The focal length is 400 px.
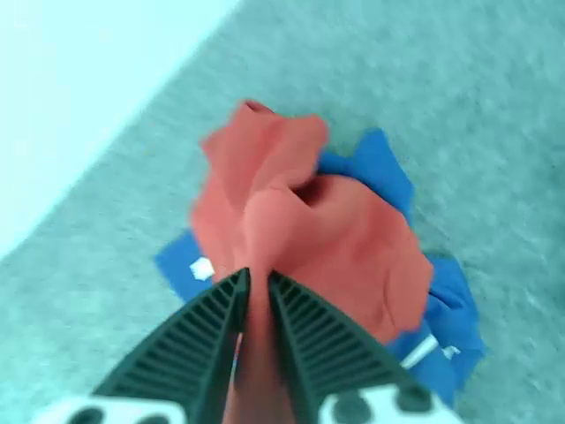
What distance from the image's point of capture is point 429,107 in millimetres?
312

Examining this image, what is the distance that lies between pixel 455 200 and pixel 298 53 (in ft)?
0.568

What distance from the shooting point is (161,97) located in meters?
0.364

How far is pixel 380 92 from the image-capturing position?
321mm

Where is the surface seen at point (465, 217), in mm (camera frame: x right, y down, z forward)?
(140, 7, 295)

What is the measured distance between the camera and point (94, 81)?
36.7cm

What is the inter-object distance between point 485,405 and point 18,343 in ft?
1.244

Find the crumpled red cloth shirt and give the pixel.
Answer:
(327,230)

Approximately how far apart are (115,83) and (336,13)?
8.16 inches

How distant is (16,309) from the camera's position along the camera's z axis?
1.183 feet

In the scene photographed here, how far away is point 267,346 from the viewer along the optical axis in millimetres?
122

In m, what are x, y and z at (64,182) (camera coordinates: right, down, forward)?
(-0.201, -0.025, 0.385)

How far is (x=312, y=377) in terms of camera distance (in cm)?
8.4

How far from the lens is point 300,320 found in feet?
0.348

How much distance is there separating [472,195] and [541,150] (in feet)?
0.191
